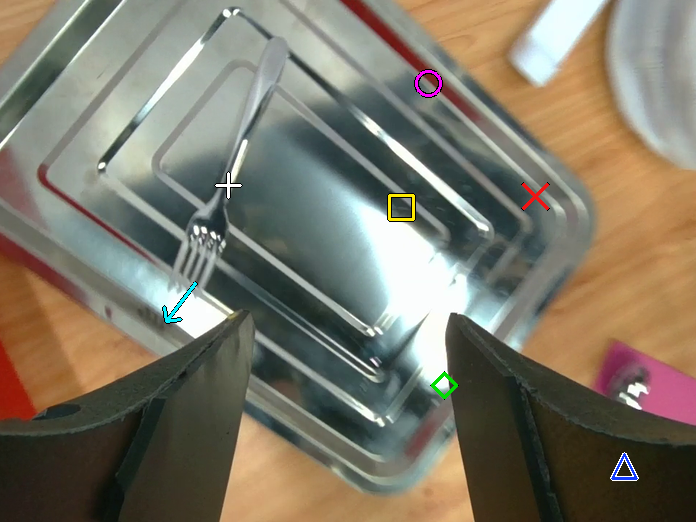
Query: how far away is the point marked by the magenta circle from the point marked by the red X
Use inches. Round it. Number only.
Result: 4
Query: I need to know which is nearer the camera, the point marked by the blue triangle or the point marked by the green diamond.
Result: point marked by the blue triangle
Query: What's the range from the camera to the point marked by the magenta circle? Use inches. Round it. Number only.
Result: 12
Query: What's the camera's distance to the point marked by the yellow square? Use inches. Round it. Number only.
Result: 12
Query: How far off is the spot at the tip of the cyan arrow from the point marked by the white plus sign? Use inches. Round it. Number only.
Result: 4
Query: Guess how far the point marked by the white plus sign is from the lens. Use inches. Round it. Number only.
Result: 11
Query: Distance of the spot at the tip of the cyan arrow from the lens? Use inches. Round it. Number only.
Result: 11
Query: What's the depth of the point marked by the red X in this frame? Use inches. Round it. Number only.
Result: 13
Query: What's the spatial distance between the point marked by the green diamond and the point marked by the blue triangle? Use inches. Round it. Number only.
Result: 11
